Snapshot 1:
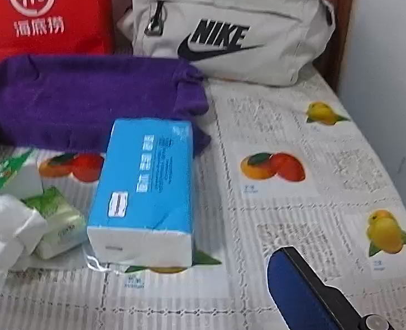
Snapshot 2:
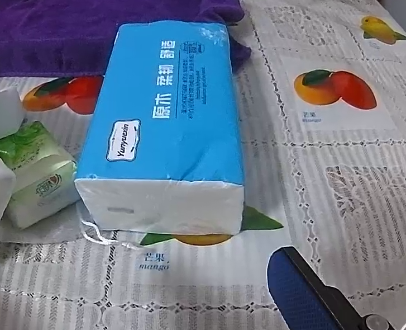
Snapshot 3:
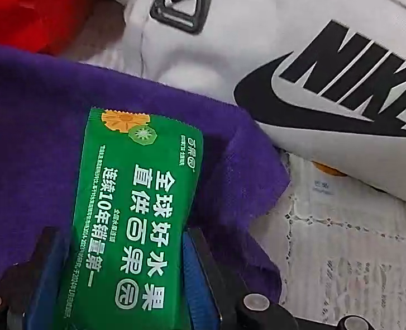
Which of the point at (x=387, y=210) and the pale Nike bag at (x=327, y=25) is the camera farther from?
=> point at (x=387, y=210)
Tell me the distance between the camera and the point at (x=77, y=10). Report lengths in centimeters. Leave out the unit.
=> 24.2
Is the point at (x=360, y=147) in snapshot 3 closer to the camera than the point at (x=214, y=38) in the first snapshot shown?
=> yes
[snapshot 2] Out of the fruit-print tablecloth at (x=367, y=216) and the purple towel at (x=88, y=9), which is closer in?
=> fruit-print tablecloth
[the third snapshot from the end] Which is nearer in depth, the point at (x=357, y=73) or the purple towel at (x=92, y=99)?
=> purple towel at (x=92, y=99)
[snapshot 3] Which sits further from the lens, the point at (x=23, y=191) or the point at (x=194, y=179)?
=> point at (x=23, y=191)
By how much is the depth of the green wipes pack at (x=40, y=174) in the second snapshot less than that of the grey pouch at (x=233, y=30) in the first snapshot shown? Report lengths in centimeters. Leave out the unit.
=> 33.0
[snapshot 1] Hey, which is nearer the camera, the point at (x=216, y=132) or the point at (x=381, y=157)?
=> point at (x=216, y=132)
